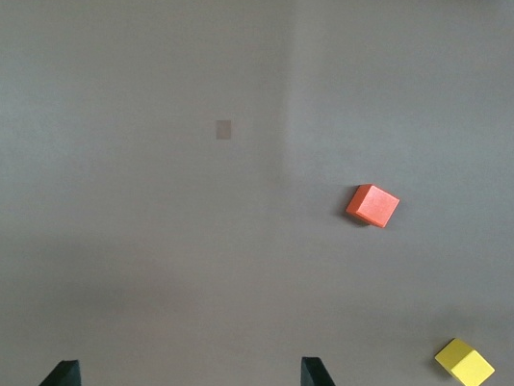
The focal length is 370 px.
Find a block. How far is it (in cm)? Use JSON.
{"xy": [465, 364], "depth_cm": 56.8}
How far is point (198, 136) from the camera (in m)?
0.583
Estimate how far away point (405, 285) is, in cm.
60.4
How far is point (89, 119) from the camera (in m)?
0.582
